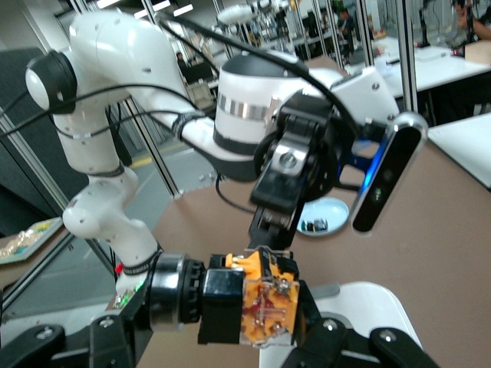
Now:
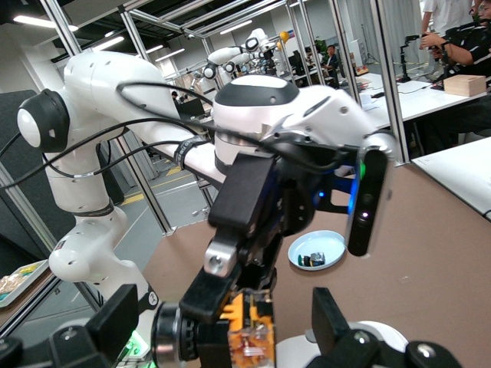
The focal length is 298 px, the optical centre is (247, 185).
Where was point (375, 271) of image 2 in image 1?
[376, 239]
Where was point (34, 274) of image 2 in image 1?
[49, 230]
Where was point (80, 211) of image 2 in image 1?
[92, 172]
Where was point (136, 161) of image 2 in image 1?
[144, 124]
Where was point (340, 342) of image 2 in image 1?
on the gripper
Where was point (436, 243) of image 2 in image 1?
[438, 214]
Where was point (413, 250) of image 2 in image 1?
[415, 220]
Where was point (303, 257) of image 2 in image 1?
[307, 223]
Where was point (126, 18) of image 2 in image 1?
out of view
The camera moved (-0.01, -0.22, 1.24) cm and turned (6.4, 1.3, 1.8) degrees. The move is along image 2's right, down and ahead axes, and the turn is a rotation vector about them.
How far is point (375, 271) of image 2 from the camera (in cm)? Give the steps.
Same point in image 1: (376, 239)
Lens distortion: small
Corrected for the turn = (376, 239) rotated by (-6.4, -1.3, -1.8) degrees = (373, 269)
Parallax in x = 373 - 375 = -2 px, too small to triangulate
Depth by eye ≈ 80.3 cm
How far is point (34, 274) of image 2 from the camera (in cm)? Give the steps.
Same point in image 1: (49, 230)
Lens distortion: small
Corrected for the turn = (49, 230) rotated by (-6.4, -1.3, -1.8) degrees = (36, 272)
Parallax in x = 36 - 34 = 2 px, too small to triangulate
Depth by eye ≈ 142.6 cm
